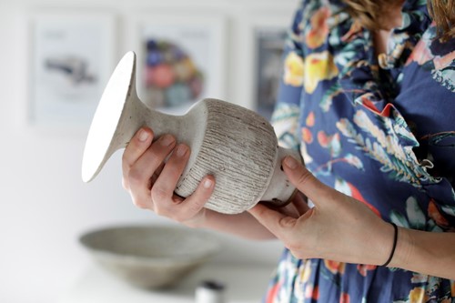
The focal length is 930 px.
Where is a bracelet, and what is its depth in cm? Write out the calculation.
Position in the image: (394, 244)
Edge pixels: (386, 266), (396, 225)
Apparent size = √((396 − 386)² + (266 − 225)²) = 42 px
Actual size ≈ 4.9 cm
Distance = focal length × actual size / apparent size = 930 × 4.9 / 42 = 108.5 cm
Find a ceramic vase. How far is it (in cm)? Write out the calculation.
Position in the image: (206, 137)
Edge pixels: (98, 108), (295, 190)
Apparent size = √((295 − 98)² + (190 − 108)²) = 213 px
Actual size ≈ 24.2 cm
Distance = focal length × actual size / apparent size = 930 × 24.2 / 213 = 105.7 cm
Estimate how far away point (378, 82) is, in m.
1.21
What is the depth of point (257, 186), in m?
1.08
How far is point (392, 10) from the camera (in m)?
1.27
